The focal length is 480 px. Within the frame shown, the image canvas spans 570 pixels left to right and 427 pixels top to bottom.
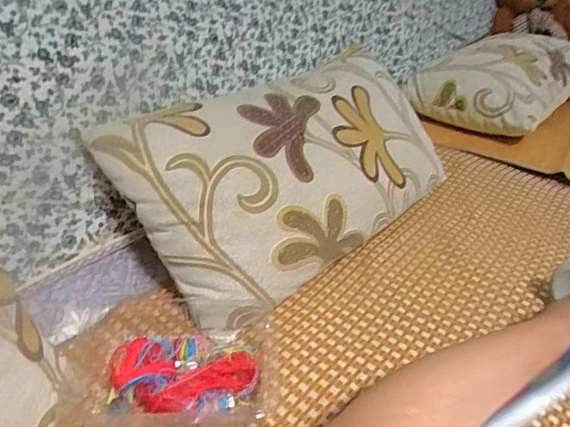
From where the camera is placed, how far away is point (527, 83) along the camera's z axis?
4.094 ft

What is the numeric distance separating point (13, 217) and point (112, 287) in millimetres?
168

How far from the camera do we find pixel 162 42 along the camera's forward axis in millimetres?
758

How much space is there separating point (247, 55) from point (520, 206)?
617 mm

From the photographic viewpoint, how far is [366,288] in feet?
2.432

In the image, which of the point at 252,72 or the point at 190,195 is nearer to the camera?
the point at 190,195

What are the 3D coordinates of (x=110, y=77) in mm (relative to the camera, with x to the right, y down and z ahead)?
(-247, -194, 688)

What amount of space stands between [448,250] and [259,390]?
42.8 cm

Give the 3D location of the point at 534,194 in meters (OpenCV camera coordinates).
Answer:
(0.528, -0.039, 1.024)

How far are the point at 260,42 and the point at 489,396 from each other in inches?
28.79

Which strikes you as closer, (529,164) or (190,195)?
(190,195)

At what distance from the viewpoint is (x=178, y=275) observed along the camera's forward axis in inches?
25.46

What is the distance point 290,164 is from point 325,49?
1.539 feet

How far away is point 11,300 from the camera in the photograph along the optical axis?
20.00 inches

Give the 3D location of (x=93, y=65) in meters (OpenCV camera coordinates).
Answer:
(-0.265, -0.204, 0.669)

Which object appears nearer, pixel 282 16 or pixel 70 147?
pixel 70 147

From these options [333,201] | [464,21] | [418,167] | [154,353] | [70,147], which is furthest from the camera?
[464,21]

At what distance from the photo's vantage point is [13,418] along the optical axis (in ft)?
1.523

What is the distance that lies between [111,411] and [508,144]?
1.091m

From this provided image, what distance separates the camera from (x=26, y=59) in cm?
61.9

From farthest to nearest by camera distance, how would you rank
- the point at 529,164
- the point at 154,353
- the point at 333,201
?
the point at 529,164 > the point at 333,201 > the point at 154,353

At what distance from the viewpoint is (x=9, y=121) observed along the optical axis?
23.77 inches

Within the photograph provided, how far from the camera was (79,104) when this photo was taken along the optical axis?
659mm
